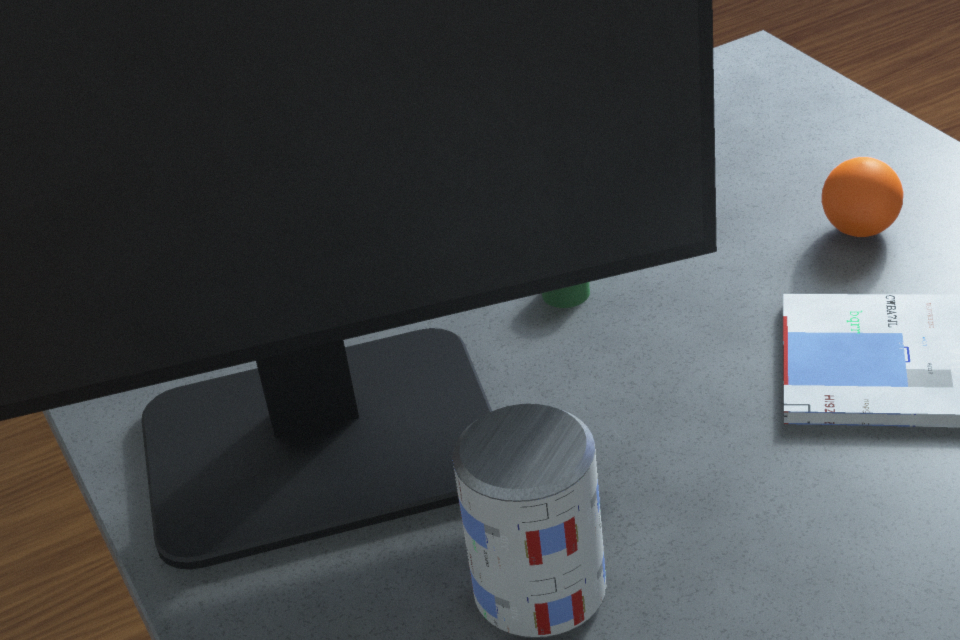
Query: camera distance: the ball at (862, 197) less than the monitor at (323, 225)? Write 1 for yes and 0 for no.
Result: 0
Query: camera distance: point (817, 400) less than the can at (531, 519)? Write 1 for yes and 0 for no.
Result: 0
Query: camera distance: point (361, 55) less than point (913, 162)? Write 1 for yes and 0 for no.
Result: 1
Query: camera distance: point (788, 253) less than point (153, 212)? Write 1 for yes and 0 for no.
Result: 0
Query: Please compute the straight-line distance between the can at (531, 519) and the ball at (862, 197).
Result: about 418 mm
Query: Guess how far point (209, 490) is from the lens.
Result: about 929 mm
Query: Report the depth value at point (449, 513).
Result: about 904 mm
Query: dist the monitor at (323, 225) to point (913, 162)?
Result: about 516 mm
